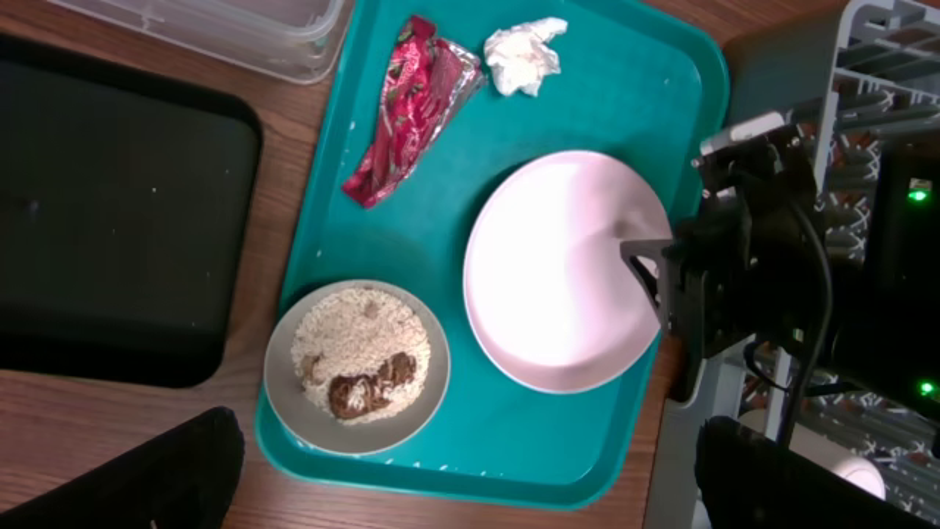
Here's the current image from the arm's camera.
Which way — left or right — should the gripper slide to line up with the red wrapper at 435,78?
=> Left
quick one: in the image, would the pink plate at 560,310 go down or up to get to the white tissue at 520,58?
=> Up
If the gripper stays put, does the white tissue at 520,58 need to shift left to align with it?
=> Yes
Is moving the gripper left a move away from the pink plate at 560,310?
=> Yes
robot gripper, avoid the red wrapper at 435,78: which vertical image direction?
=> Down
